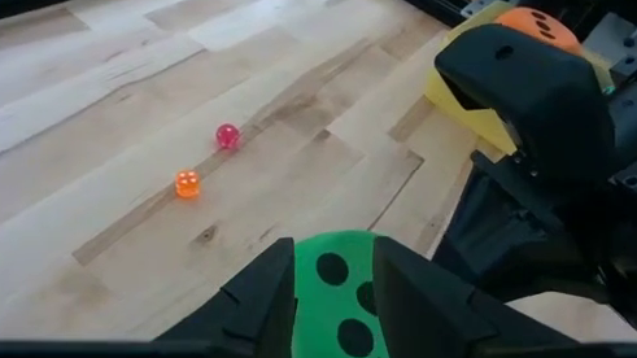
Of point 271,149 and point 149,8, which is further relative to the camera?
point 149,8

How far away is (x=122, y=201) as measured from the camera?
278mm

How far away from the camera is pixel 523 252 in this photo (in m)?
0.183

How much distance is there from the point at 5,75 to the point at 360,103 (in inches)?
12.07

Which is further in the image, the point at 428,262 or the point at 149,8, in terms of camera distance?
the point at 149,8

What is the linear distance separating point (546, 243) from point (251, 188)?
20.2 cm

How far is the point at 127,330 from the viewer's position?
22.9cm

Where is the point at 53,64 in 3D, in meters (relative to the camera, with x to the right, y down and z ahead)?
(-0.221, -0.096, 0.338)

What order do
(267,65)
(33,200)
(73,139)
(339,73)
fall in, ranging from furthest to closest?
(339,73) > (267,65) > (73,139) > (33,200)

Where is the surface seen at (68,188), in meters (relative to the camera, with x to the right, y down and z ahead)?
(-0.167, 0.006, 0.271)

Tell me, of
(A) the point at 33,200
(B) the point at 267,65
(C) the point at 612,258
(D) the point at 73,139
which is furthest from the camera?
(B) the point at 267,65

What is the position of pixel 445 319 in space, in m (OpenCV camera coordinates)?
(0.020, 0.022, 0.066)

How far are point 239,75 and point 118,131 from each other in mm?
129

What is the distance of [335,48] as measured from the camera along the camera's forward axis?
475mm

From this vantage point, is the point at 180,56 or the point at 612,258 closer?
the point at 612,258

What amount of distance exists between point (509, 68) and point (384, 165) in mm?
226

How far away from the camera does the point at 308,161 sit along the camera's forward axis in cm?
35.2

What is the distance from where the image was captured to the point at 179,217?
283 mm

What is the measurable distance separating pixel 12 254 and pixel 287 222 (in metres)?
0.172

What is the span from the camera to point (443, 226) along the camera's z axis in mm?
350

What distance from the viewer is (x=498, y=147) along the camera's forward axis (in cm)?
44.1

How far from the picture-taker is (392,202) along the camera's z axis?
0.351 meters

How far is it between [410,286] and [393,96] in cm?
38.8
